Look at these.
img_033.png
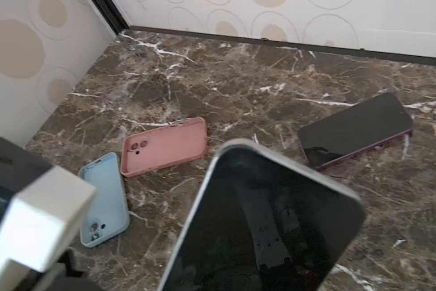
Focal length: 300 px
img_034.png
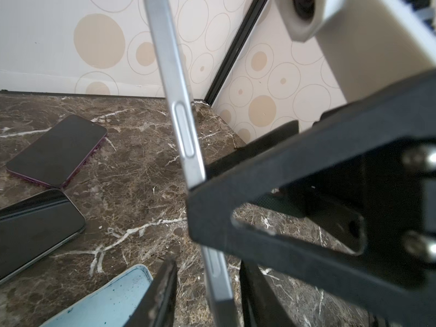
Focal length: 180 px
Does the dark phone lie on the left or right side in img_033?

right

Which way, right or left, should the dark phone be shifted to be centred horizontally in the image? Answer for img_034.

right

